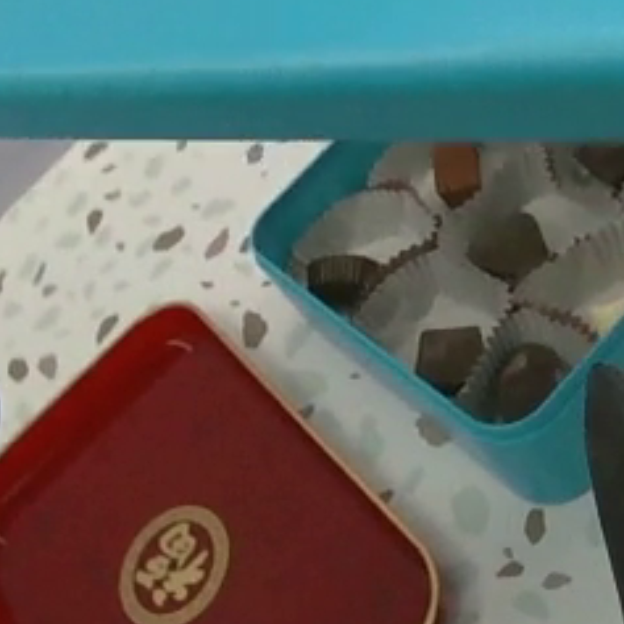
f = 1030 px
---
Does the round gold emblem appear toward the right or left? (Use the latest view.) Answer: left
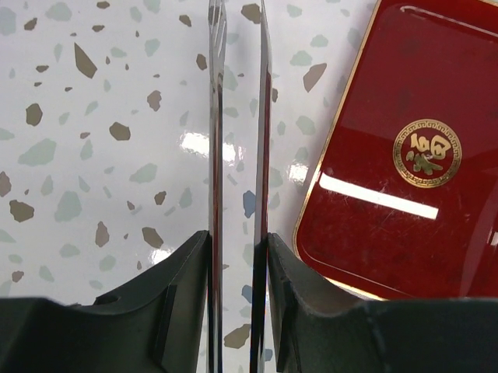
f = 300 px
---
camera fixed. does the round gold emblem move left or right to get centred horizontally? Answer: left
